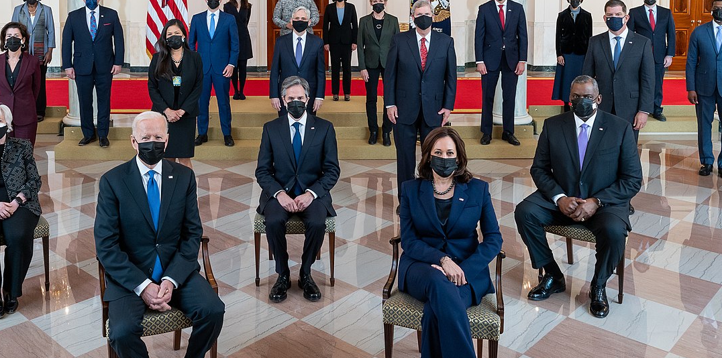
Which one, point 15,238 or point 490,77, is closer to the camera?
point 15,238

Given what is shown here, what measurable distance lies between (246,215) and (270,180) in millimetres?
2020

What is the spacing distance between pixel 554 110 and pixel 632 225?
17.1 ft

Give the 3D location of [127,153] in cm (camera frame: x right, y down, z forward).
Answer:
(-290, -32, 1000)

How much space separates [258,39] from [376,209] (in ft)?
32.8

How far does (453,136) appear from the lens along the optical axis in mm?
4096

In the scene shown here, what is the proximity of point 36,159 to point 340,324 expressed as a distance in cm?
621

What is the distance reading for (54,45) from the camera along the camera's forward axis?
11.5 m

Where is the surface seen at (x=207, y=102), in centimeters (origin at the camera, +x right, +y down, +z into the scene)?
(-187, -93, 987)

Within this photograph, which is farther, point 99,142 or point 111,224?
point 99,142

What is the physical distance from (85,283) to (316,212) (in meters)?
1.70

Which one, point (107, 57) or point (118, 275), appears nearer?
point (118, 275)

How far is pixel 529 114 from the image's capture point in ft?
39.1

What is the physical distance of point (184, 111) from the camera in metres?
7.83

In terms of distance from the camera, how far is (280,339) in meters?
4.67

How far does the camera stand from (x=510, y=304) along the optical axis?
526 cm

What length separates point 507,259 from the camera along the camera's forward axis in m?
6.23

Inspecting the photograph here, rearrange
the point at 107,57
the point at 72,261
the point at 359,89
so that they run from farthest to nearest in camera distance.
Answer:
the point at 359,89
the point at 107,57
the point at 72,261

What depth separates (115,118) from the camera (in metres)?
11.5

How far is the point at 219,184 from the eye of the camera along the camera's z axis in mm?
8615

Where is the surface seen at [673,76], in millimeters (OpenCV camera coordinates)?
(6239, -2040, 16670)

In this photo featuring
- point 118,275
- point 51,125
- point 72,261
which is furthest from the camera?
point 51,125

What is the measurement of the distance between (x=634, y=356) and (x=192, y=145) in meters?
5.01
